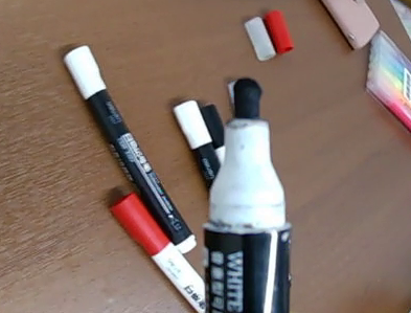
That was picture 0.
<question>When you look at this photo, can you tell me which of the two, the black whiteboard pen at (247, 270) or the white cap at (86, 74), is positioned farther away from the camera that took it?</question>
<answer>The white cap.</answer>
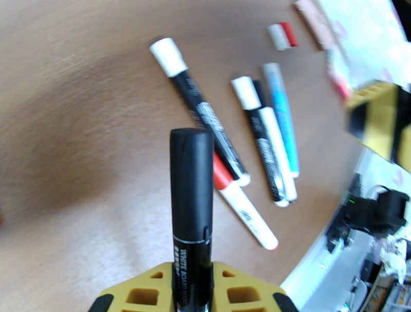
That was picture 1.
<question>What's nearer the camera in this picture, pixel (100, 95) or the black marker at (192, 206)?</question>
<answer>The black marker at (192, 206).</answer>
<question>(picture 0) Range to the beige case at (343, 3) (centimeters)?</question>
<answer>Approx. 46.3 centimeters.</answer>
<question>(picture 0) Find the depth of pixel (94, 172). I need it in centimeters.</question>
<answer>Approx. 26.5 centimeters.</answer>
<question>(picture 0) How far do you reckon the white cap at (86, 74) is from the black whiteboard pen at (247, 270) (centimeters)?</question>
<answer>Approx. 22.3 centimeters.</answer>
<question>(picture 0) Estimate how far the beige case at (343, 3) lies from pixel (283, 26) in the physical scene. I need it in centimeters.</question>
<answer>Approx. 12.7 centimeters.</answer>
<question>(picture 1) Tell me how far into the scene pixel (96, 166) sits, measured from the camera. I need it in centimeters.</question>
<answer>Approx. 14.4 centimeters.</answer>
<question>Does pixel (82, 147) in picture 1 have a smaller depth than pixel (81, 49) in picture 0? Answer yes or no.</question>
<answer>Yes.</answer>
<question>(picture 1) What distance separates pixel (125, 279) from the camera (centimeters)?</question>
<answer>Approx. 15.4 centimeters.</answer>
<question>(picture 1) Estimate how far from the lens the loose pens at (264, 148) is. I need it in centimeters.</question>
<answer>Approx. 20.9 centimeters.</answer>
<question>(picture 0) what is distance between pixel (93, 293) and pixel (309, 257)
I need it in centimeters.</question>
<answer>Approx. 17.8 centimeters.</answer>
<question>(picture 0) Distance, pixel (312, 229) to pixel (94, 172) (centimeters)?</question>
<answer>Approx. 18.5 centimeters.</answer>
